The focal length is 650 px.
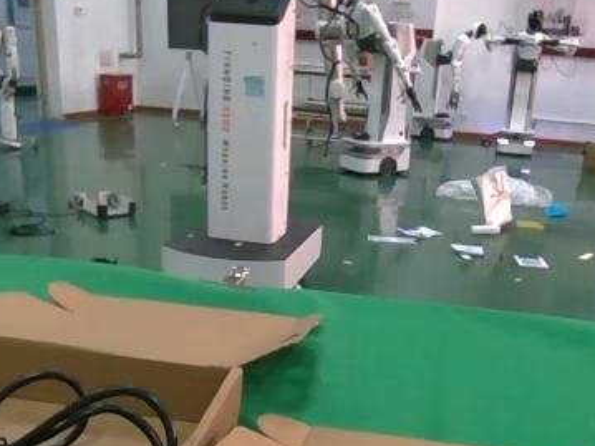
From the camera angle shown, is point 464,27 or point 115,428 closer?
point 115,428

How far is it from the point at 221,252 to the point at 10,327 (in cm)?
203.0

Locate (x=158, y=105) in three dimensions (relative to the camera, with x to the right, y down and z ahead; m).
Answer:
(-1.520, -1.282, 7.445)

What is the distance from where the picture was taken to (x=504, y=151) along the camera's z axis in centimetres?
635.6

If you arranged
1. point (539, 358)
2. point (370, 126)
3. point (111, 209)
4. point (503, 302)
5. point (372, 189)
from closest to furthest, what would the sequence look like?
point (539, 358)
point (503, 302)
point (111, 209)
point (372, 189)
point (370, 126)

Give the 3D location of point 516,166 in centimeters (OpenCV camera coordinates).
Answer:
(196.9, -50.7, 577.7)

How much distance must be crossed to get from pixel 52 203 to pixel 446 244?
8.581 ft

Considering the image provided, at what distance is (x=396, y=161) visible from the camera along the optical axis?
528.6 centimetres

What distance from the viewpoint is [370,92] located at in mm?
5168

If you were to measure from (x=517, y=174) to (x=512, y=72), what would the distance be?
1365mm

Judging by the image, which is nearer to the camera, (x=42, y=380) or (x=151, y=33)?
(x=42, y=380)

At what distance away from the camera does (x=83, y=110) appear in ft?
23.179

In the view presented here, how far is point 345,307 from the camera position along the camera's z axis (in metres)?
0.752

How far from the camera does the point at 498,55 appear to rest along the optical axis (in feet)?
20.886

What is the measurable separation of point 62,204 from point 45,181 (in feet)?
2.397

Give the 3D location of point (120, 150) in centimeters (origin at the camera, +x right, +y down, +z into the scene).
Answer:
(-163.1, -66.3, 624.2)

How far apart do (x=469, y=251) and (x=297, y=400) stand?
10.323 feet

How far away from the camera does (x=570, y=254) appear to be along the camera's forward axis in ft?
11.695

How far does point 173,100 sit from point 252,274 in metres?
5.230

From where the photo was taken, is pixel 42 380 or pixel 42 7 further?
pixel 42 7

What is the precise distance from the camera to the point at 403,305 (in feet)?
2.500

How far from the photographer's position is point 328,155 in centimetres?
601.3

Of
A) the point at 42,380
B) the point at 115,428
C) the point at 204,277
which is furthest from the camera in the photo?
the point at 204,277
